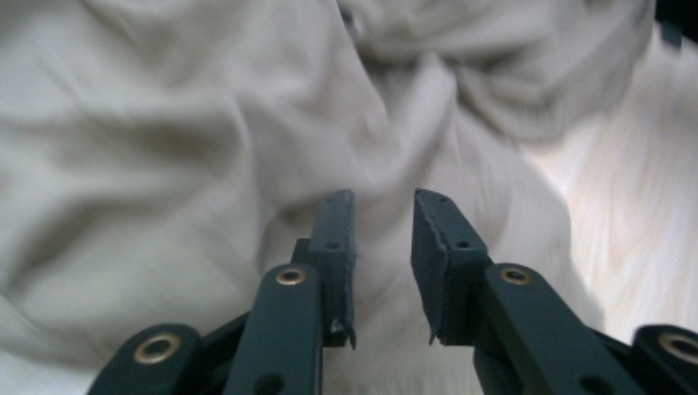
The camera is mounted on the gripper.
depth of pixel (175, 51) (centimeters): 12.0
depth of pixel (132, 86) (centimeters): 11.4
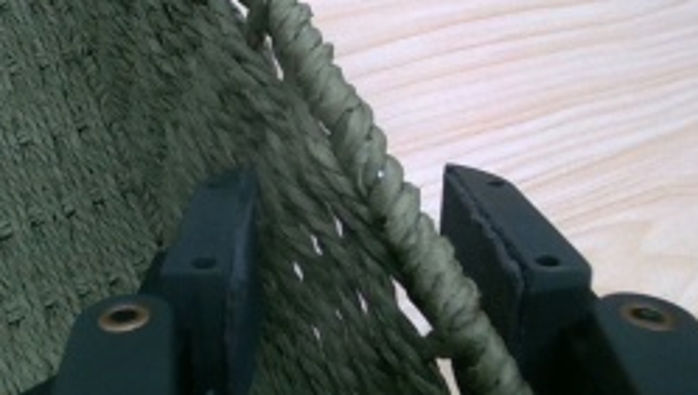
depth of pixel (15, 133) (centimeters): 18.1
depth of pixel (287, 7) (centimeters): 9.0
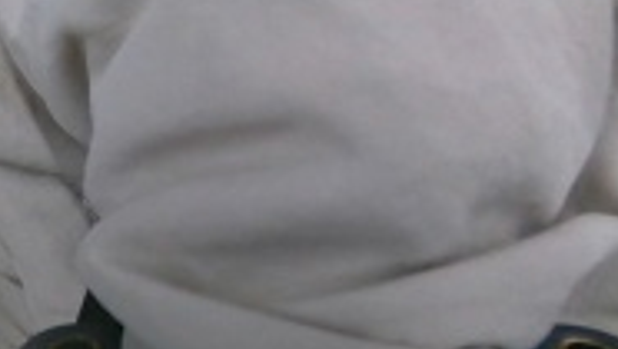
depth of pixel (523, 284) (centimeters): 7.1
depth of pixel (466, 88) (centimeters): 6.6
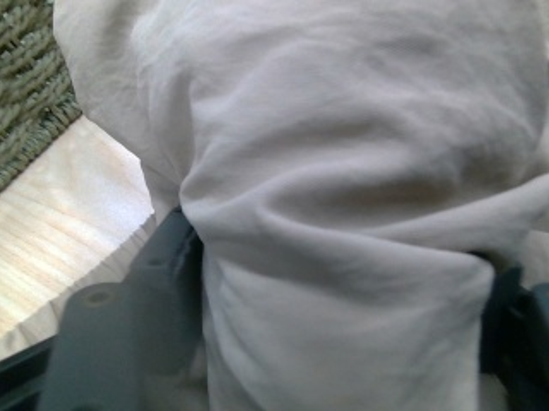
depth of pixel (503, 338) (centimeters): 7.3
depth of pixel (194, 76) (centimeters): 6.5
